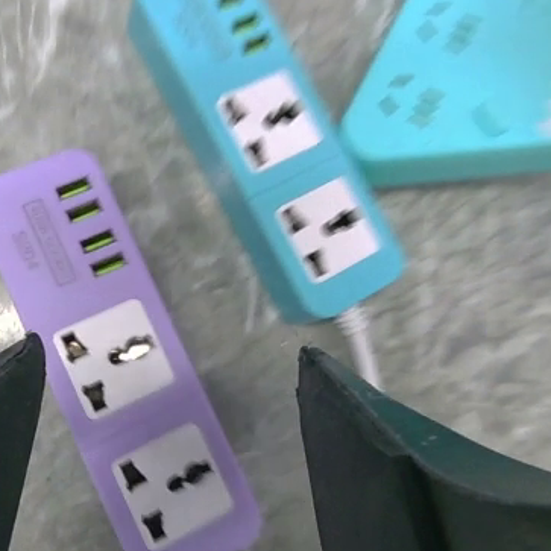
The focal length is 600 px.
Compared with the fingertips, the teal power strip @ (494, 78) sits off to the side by 13.3 centimetres right.
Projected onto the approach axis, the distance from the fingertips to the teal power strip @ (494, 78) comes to 15.1 centimetres.
